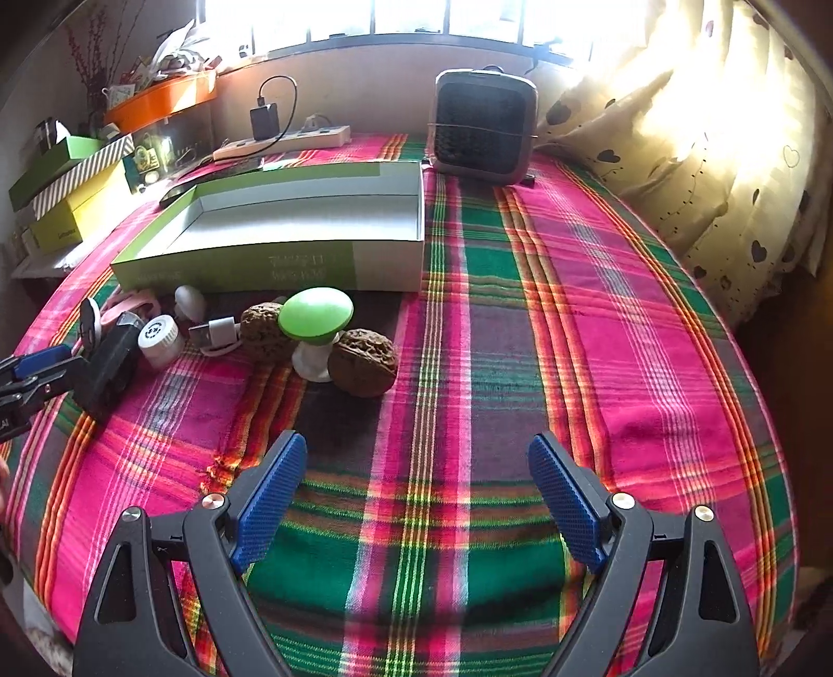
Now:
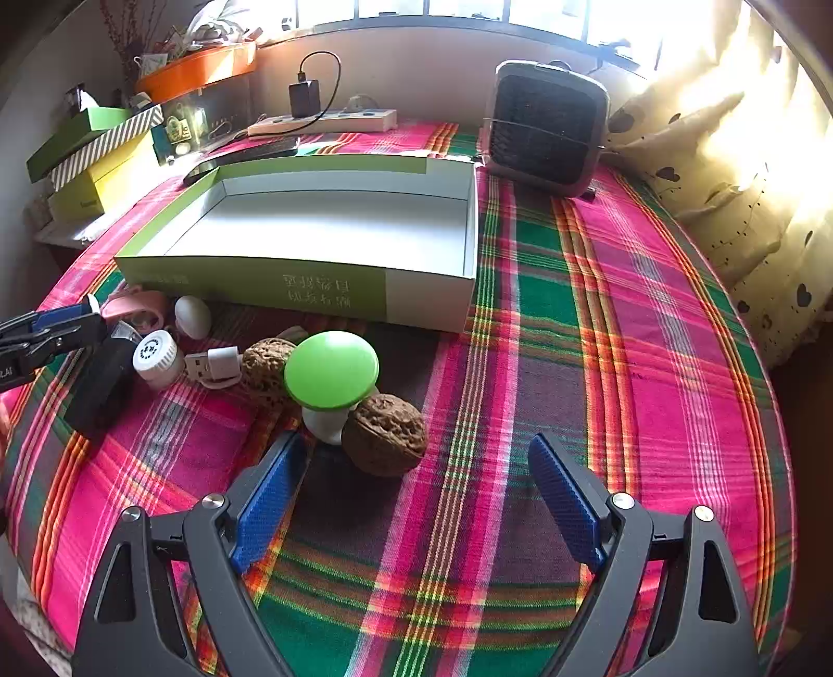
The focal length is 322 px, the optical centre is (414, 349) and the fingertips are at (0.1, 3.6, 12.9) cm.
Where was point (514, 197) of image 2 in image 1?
[459, 189]
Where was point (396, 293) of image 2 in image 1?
[363, 262]
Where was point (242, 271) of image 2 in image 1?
[231, 258]
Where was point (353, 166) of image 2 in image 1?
[315, 175]
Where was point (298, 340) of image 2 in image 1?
[285, 300]
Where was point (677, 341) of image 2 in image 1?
[617, 286]
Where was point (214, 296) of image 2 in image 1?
[207, 287]
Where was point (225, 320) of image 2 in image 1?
[218, 305]
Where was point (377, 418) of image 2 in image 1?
[355, 343]
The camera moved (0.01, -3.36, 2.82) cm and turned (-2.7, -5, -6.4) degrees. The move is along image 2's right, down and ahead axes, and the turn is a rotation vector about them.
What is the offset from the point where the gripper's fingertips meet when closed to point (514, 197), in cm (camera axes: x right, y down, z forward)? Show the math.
In image 1: (459, 189)
Lens distortion: large, but it mostly cancels out here
Without the rotation = (459, 189) rotated by (2.7, 5, 6.4) degrees = (509, 174)
Disparity in y = 174 - 197 = -23 px
Pixels from centre = 174 - 349 = -175 px
Depth = (focal length * move down - pixels from centre * move ahead) / disparity = (322 * (-3.36) - (-175) * 2.82) / (-23) = (-1081.92 - (-493.5)) / (-23) = -588.42 / (-23) = 25.6 cm
Right of the camera ~ 8.9 cm
Down from the camera ~ -13.7 cm
Offset = (right, down, depth) - fingertips = (8.9, -13.7, 25.6) - (0.1, 3.6, 12.9) = (8.8, -17.3, 12.7) cm
If I closed now, would that point be between the fingertips? no
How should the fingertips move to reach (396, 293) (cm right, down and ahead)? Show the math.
In image 1: (363, 262)
Lens distortion: too large to triangulate
Depth ~ 14.0 cm
Right of the camera = (x - centre x) * depth / focal length = (396 - 414) * 14.0 / 322 = -0.8 cm
Down from the camera = (y - centre y) * depth / focal length = (293 - 349) * 14.0 / 322 = -2.4 cm
Offset = (right, down, depth) - fingertips = (-0.8, -2.4, 14.0) - (0.1, 3.6, 12.9) = (-0.9, -6.0, 1.1) cm
If I closed now, would that point be between the fingertips? no
